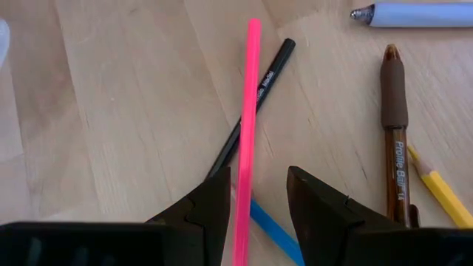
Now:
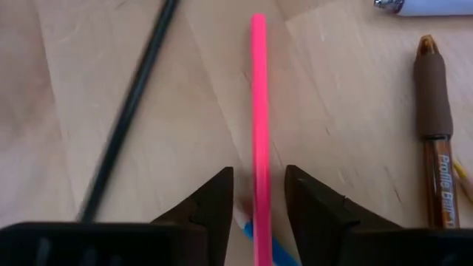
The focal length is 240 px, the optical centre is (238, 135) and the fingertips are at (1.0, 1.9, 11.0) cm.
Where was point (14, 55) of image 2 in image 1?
[38, 54]
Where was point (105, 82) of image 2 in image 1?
[119, 79]
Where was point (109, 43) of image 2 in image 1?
[123, 44]
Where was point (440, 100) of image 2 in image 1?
[399, 97]
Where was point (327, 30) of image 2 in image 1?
[311, 37]
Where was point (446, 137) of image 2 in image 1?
[403, 127]
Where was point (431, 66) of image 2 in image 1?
[393, 70]
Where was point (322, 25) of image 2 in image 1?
[307, 32]
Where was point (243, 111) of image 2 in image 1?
[239, 105]
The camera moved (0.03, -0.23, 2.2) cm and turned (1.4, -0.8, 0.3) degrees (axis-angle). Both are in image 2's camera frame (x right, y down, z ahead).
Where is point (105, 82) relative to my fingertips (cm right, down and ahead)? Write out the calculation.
Match in image 1: (119, 79)
Lens distortion: small
With the camera's turn undone = (119, 79) rotated by (-1.4, 0.8, -0.3) degrees = (123, 86)
Disparity in x = 123 − 105 = 18 px
Pixels from centre = 123 − 238 = -115 px
Depth = (focal length × move right − pixels from centre × move ahead) ÷ disparity = (240 × 0.03 − (-115) × 2.2) ÷ 18 = (7.2 − (-253)) ÷ 18 = 260.2 ÷ 18 = 14.5 cm
Right of the camera = (x − centre x) × depth ÷ focal length = (105 − 238) × 14.5 ÷ 240 = -8.0 cm
Down from the camera = (y − centre y) × depth ÷ focal length = (82 − 135) × 14.5 ÷ 240 = -3.2 cm
From the fingertips = (right, down, depth) − fingertips = (-8.0, -3.2, 14.5) − (1.0, 1.9, 11.0) = (-9.0, -5.1, 3.5) cm
Would closing now pinch that exact spot? no
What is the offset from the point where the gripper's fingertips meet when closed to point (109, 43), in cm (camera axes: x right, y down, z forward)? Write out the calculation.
Match in image 1: (123, 44)
Lens distortion: small
With the camera's turn undone = (123, 44) rotated by (-1.4, 0.8, -0.3) degrees = (128, 52)
Disparity in x = 128 − 109 = 19 px
Pixels from centre = 128 − 238 = -110 px
Depth = (focal length × move right − pixels from centre × move ahead) ÷ disparity = (240 × 0.03 − (-110) × 2.2) ÷ 19 = (7.2 − (-242)) ÷ 19 = 249.2 ÷ 19 = 13.1 cm
Right of the camera = (x − centre x) × depth ÷ focal length = (109 − 238) × 13.1 ÷ 240 = -7.0 cm
Down from the camera = (y − centre y) × depth ÷ focal length = (43 − 135) × 13.1 ÷ 240 = -5.0 cm
From the fingertips = (right, down, depth) − fingertips = (-7.0, -5.0, 13.1) − (1.0, 1.9, 11.0) = (-8.0, -6.9, 2.1) cm
Would closing now pinch that exact spot? no
